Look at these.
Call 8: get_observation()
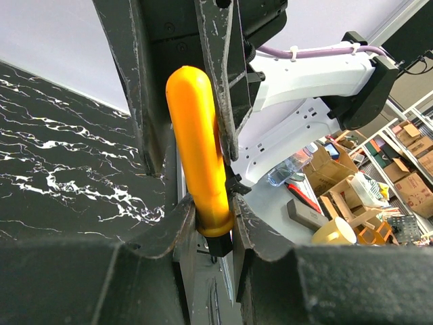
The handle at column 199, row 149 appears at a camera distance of 103 mm.
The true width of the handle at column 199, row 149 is 16 mm.
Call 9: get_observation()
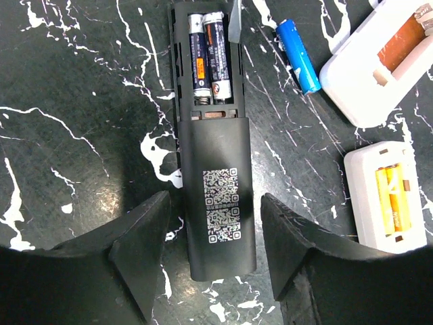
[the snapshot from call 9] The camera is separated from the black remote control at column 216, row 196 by 142 mm.
